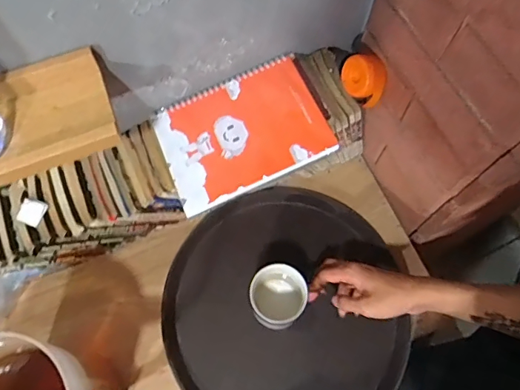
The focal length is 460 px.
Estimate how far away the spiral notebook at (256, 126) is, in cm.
60.0
